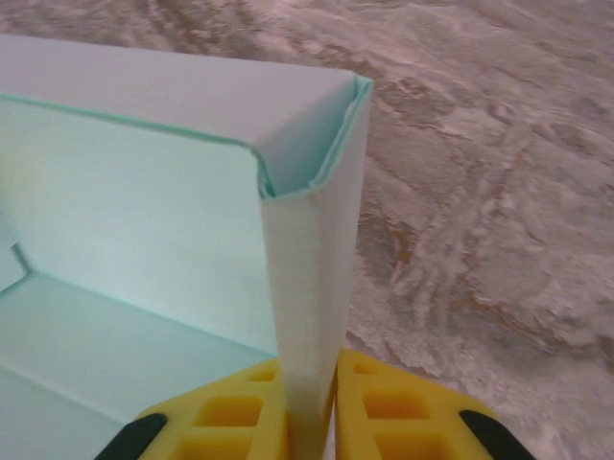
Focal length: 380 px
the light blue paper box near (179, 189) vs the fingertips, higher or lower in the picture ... higher
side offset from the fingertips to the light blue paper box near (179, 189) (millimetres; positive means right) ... -43
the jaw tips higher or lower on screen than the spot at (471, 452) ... higher
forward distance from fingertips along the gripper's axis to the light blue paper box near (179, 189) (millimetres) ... 49
